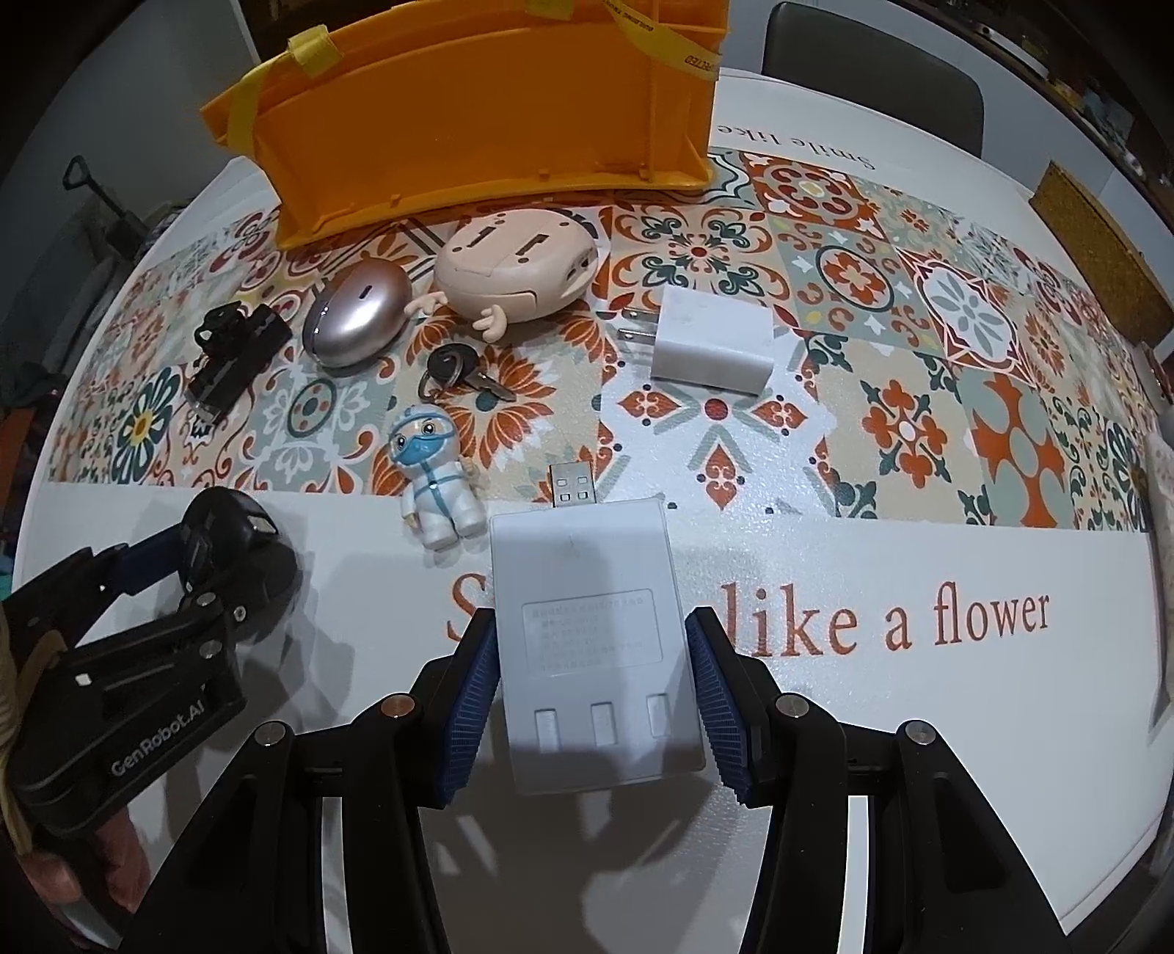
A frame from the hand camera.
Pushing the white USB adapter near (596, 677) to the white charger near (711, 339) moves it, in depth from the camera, farther
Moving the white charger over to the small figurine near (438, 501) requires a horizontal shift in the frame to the left.
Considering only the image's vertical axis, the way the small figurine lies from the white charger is down.
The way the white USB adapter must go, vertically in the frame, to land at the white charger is up.
